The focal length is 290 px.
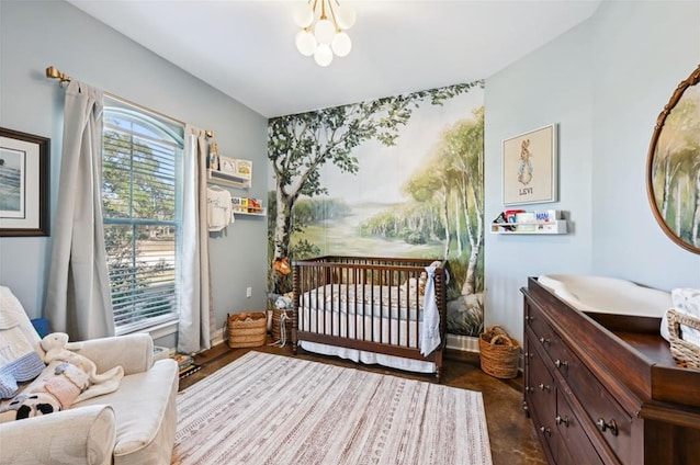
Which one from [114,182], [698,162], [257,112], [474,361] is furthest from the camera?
[257,112]

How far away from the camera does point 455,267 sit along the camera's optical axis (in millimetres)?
2953

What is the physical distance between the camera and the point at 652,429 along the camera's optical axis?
64 centimetres

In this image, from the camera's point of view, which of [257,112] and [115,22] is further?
[257,112]

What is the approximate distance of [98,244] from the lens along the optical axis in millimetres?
1974

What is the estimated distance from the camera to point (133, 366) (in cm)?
154

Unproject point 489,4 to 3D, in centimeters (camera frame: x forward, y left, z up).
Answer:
(186, -89, 146)

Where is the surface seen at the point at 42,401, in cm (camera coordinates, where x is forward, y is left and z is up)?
(112, 119, -65)

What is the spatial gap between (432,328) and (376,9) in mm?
2283

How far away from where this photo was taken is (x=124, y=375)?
151 centimetres

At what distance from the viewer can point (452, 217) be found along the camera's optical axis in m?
2.95

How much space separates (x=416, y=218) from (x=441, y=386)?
5.23 ft

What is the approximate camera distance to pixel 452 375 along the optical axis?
8.00ft

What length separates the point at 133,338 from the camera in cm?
159

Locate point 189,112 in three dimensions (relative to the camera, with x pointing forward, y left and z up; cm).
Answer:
(275, 152, 114)

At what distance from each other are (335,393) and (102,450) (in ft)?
4.79

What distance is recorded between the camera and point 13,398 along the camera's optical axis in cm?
113

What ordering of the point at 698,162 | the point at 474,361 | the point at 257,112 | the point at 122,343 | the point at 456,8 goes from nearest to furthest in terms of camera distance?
the point at 698,162 < the point at 122,343 < the point at 456,8 < the point at 474,361 < the point at 257,112

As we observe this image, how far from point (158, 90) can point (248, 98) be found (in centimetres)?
95

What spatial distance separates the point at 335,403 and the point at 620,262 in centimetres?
198

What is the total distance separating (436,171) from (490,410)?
2.11 m

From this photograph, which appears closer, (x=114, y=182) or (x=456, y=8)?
(x=456, y=8)
